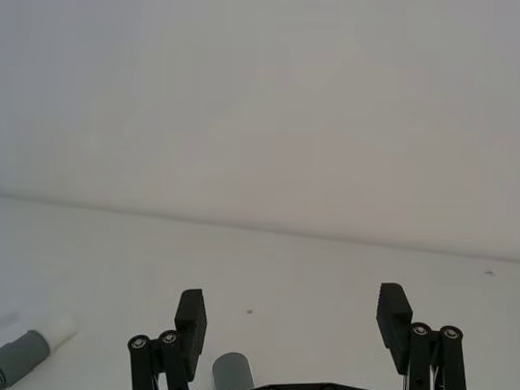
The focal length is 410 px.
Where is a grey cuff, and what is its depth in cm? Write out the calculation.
Position in the image: (21, 357)
Edge pixels: (10, 342), (31, 371)
Span in pixels = sqrt((31 - 10)^2 + (371 - 342)^2) = 36 px
Physical span: about 2.7 cm
Depth = focal length * physical span / span in pixels = 410 * 2.7 / 36 = 30.8 cm
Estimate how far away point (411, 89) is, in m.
0.369
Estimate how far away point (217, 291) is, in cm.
38.6
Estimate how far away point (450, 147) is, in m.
0.387
